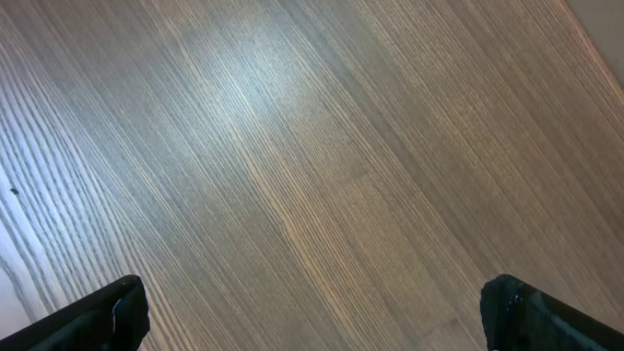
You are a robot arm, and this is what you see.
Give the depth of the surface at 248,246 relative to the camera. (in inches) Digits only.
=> 13.2
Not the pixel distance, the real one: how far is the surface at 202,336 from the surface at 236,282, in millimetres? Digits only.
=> 56
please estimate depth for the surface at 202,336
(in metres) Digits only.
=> 0.329
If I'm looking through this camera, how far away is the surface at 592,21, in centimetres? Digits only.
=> 36.6
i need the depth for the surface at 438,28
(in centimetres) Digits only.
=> 35.9
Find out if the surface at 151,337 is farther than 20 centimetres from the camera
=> yes
